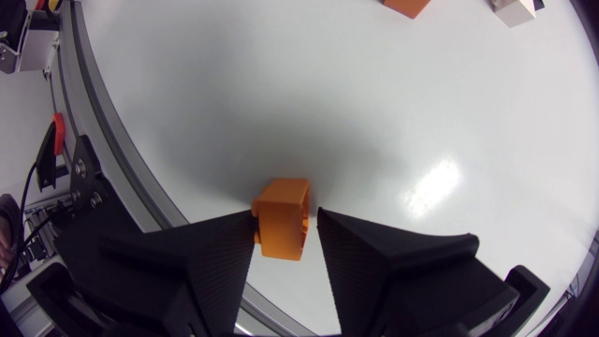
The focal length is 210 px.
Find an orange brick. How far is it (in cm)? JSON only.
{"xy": [280, 214], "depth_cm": 9.5}
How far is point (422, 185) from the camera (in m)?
0.104
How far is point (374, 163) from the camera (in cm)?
10.7
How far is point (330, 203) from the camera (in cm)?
11.6
